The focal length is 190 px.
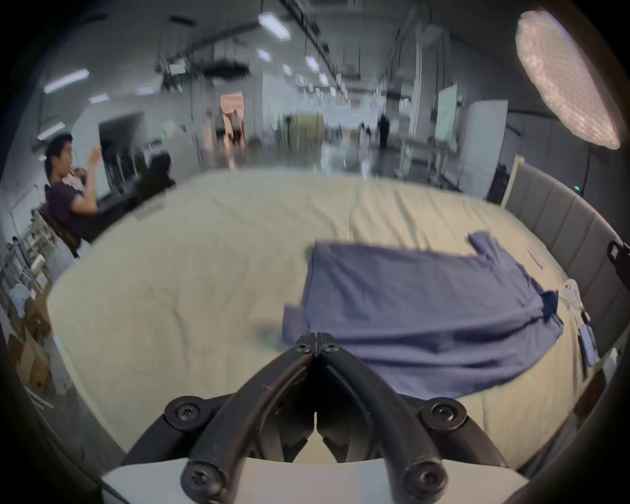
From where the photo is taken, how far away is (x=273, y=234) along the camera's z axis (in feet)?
1.360

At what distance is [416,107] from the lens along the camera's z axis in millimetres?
3752

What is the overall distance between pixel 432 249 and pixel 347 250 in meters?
0.214

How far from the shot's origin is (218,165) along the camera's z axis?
3.817 metres

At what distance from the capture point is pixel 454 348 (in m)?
0.198

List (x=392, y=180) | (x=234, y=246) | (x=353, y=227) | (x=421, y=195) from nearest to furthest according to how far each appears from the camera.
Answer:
(x=234, y=246), (x=353, y=227), (x=421, y=195), (x=392, y=180)

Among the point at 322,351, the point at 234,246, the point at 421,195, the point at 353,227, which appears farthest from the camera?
the point at 421,195

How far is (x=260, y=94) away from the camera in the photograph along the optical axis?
4.728 metres

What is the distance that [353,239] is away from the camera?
0.407m

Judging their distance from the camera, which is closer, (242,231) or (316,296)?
(316,296)

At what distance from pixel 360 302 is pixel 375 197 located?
470mm

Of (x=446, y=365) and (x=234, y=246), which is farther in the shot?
(x=234, y=246)

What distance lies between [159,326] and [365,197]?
66.6 cm

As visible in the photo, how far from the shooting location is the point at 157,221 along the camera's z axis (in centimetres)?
47.9

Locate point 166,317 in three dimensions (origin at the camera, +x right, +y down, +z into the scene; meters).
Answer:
(-0.238, 0.103, 0.225)

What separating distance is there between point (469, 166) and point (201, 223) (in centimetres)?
374.2

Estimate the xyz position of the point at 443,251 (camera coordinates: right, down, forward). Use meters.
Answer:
(0.309, -0.003, 0.385)

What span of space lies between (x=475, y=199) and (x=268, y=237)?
1.160 meters

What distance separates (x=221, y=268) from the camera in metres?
0.321

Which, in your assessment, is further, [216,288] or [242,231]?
[242,231]

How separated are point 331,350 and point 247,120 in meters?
7.476

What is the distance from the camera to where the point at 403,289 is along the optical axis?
0.293 m

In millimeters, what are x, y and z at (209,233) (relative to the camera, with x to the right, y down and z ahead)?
(-263, -49, 417)
